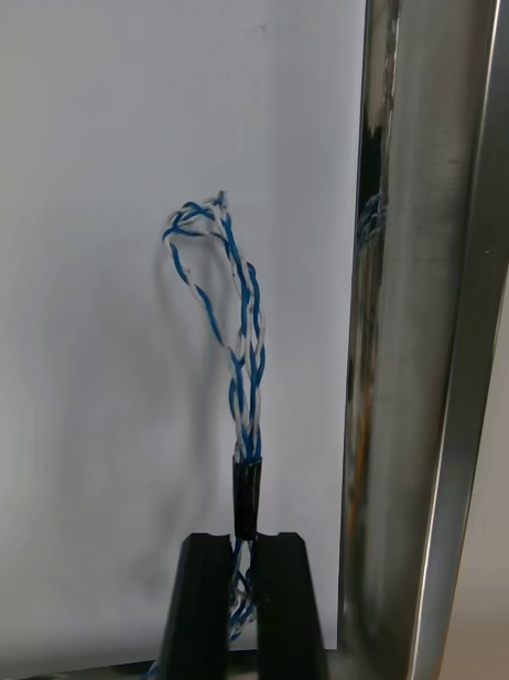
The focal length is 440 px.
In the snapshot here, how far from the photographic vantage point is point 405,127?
10.2 cm

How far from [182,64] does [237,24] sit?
1.6cm

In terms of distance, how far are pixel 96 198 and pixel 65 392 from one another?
0.178 ft

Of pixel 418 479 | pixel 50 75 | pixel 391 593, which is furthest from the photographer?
pixel 391 593

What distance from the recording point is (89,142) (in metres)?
0.10

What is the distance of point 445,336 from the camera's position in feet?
0.33

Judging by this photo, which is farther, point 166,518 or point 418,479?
point 166,518

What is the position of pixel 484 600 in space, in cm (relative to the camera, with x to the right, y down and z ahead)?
(9.4, 10.6, 17.9)

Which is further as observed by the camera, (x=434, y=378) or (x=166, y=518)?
(x=166, y=518)

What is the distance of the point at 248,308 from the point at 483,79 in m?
0.07

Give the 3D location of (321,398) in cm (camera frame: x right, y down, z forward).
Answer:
(2.0, 1.8, 13.5)

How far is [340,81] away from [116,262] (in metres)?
0.07

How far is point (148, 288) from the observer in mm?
116

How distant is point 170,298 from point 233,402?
0.04m

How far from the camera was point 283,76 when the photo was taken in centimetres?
10.4

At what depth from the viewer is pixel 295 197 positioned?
114 millimetres

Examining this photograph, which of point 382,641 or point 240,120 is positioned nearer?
point 240,120

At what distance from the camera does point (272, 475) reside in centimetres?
14.2

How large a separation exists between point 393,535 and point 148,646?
99 mm

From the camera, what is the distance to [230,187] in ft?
0.36

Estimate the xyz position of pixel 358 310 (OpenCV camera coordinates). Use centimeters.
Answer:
(3.0, -0.9, 12.6)

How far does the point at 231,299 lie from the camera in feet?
0.40

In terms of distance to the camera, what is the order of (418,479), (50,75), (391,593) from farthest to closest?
(391,593)
(418,479)
(50,75)
